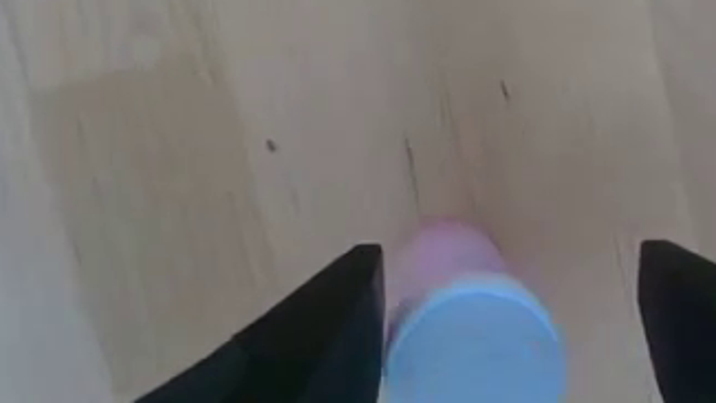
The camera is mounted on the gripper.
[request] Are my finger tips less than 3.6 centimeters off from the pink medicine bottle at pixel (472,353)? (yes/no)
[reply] yes
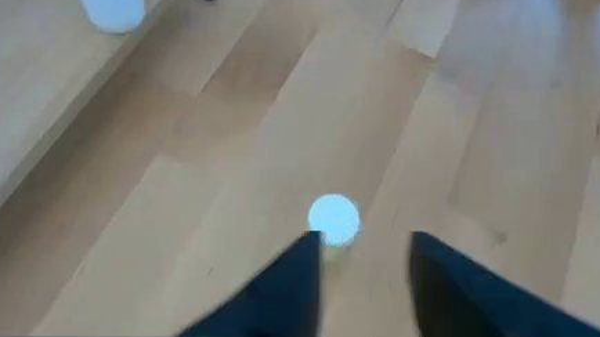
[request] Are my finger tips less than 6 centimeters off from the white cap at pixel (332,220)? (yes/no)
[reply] no
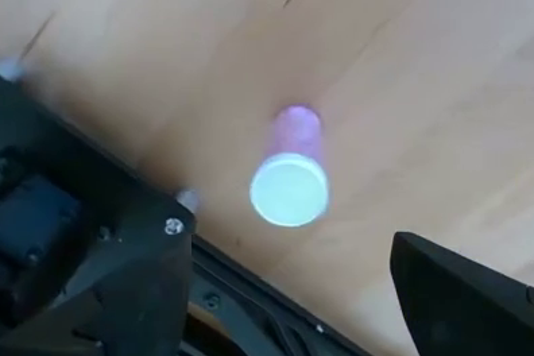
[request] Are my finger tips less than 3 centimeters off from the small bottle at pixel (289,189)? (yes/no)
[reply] no
